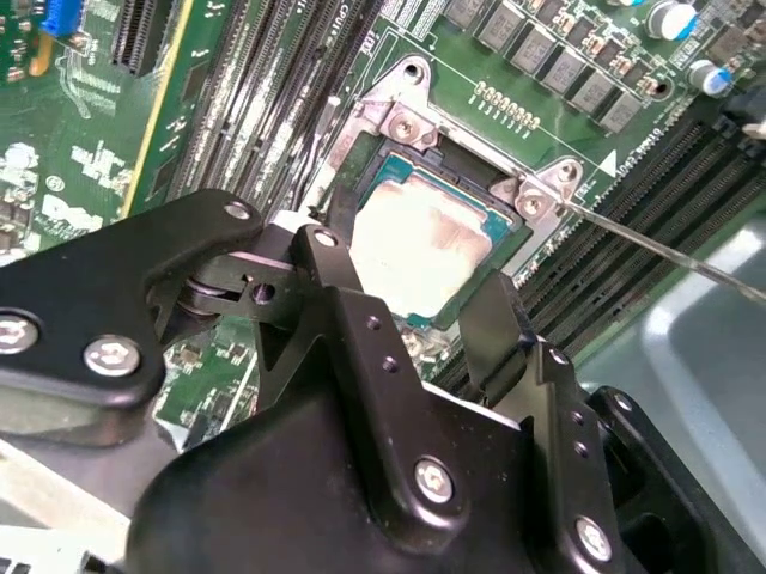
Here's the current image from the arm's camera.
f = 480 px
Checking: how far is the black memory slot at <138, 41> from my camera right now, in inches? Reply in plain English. The image puts the black memory slot at <138, 41> at a depth of 4.7 in.
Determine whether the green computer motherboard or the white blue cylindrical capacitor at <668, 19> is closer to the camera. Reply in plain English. Depth-wise, of the green computer motherboard and the white blue cylindrical capacitor at <668, 19>, the nearer is the white blue cylindrical capacitor.
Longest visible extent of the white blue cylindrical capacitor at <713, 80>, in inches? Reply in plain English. Measured end to end, the white blue cylindrical capacitor at <713, 80> is approximately 0.4 in.
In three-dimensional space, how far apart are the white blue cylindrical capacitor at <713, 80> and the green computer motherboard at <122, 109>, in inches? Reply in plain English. The actual distance between the white blue cylindrical capacitor at <713, 80> and the green computer motherboard at <122, 109> is close to 6.4 in.
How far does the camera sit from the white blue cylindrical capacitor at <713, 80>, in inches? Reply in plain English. The image puts the white blue cylindrical capacitor at <713, 80> at a depth of 4.8 in.
